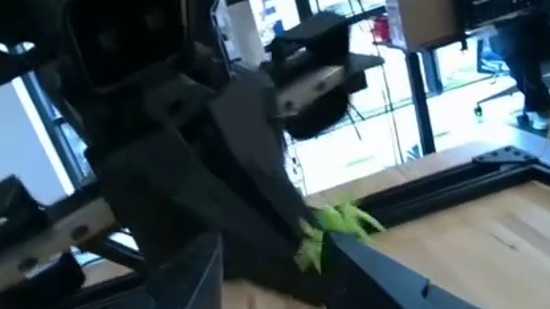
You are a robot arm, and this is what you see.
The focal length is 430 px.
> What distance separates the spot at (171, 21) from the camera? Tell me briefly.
Roughly 15.7 cm.
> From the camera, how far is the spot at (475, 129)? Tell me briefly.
Close to 304.2 cm.
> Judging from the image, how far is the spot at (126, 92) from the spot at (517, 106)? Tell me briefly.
338.4 cm
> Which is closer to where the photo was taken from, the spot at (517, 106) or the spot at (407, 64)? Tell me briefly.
Looks like the spot at (407, 64).
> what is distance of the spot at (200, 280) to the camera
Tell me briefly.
Estimated at 7.4 cm.
